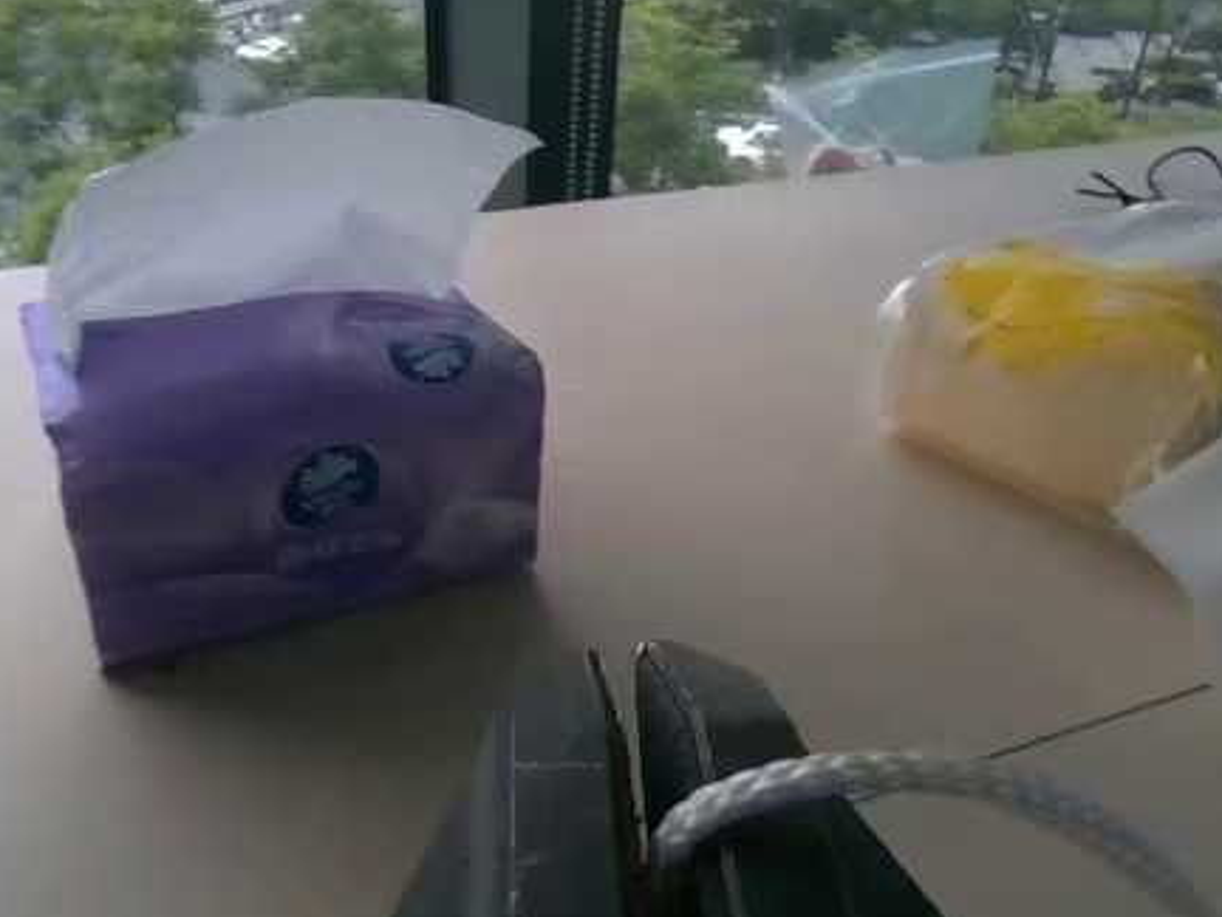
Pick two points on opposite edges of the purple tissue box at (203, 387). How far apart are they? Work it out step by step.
True size ≈ 10.7 cm
Edges: (47, 426), (489, 318)
Size in pixels = √((489 − 47)² + (426 − 318)²) = 455 px
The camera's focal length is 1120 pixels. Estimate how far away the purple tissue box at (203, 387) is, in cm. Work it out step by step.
Distance = focal length × true size ÷ size in pixels = 1120 × 10.7 ÷ 455 = 26.3 cm
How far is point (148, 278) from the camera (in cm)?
27.1
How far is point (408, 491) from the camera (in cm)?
27.5
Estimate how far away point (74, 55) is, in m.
1.079
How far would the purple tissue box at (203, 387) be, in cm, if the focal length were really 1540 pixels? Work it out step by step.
Distance = focal length × true size ÷ size in pixels = 1540 × 10.7 ÷ 455 = 36.2 cm
